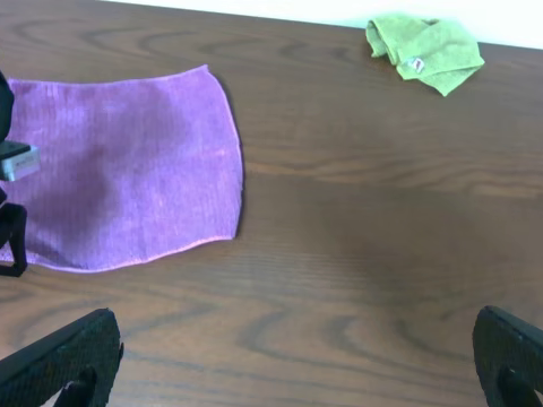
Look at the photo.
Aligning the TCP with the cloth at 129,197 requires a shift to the left.
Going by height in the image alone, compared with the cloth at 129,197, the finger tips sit lower.
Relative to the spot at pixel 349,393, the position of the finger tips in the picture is higher.
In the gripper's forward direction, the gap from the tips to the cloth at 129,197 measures 0.348 m.
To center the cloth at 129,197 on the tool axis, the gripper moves 0.205 m left and 0.115 m down.
